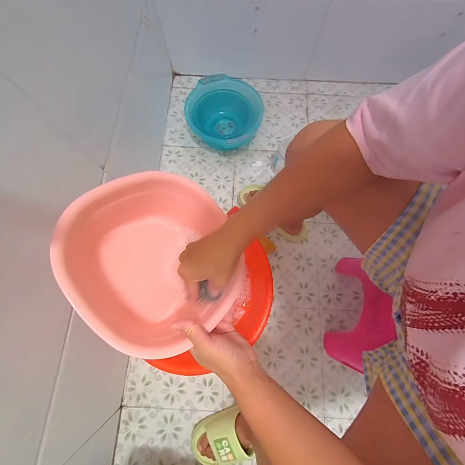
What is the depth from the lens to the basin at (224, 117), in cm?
85.6
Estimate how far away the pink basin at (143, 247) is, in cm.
32.9
